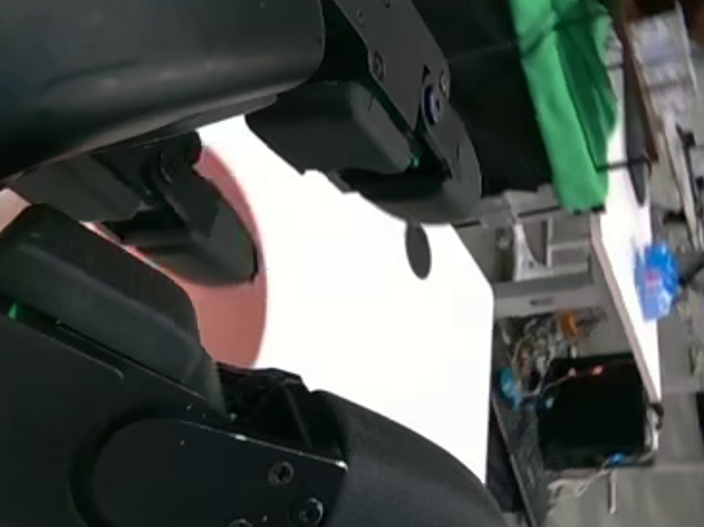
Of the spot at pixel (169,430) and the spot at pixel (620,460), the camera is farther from the spot at pixel (620,460).
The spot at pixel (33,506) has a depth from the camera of 0.087 m.
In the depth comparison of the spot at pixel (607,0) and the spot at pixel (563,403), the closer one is the spot at pixel (607,0).
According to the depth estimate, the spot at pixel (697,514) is 5.645 m from the camera.
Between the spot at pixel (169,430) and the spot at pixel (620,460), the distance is 2.766 m.
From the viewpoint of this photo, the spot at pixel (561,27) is 0.979 m away.
